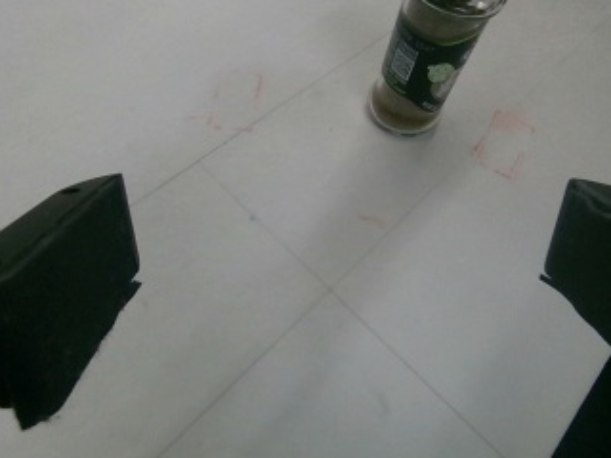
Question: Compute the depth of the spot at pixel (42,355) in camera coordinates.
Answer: 62 mm

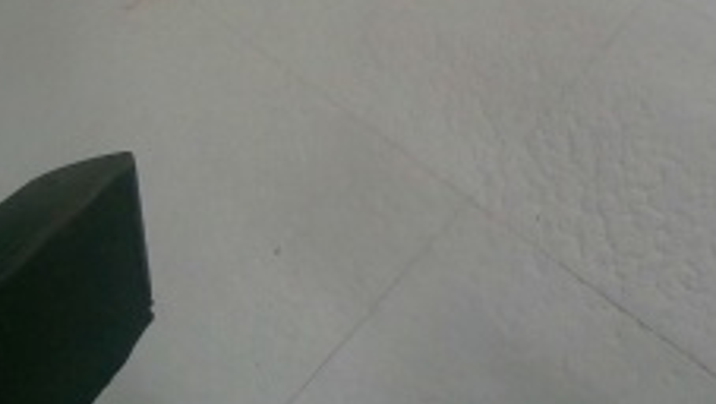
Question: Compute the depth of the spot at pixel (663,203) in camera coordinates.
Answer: 178 mm

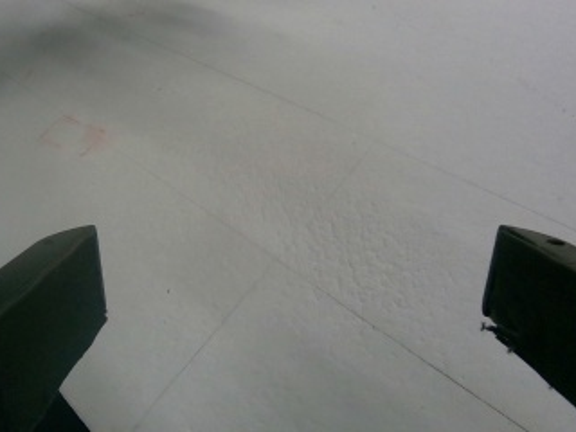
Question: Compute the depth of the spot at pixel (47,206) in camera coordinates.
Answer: 224 mm

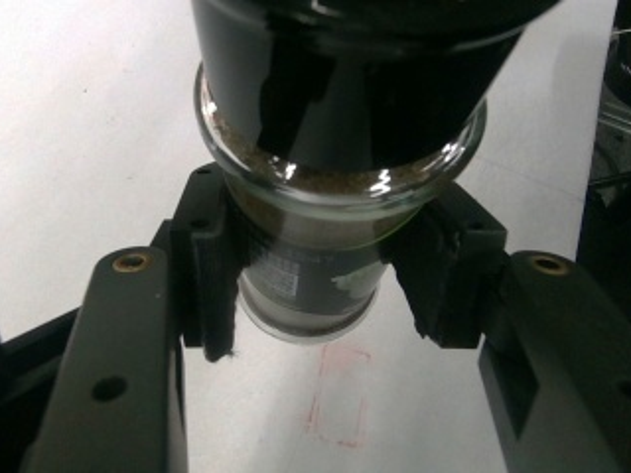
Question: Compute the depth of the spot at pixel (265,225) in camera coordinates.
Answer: 88 mm

